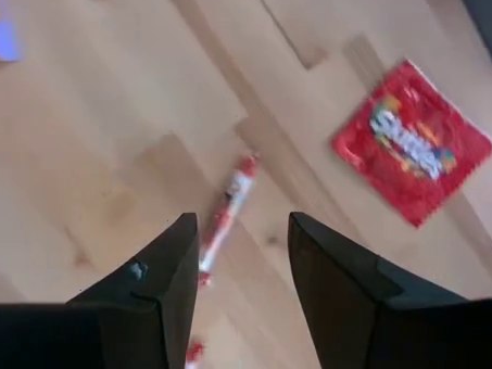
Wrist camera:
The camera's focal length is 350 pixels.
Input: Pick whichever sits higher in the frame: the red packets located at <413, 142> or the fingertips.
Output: The red packets located at <413, 142>.
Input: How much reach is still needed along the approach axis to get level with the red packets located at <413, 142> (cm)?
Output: 12.0 cm.
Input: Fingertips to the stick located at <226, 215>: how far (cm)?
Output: 11.1 cm.
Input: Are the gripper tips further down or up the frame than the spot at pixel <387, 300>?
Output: Up.
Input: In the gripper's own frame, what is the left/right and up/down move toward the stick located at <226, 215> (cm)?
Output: 0.6 cm to the left, then 4.7 cm down.
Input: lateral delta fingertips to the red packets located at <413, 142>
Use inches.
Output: 4.5 in to the right.
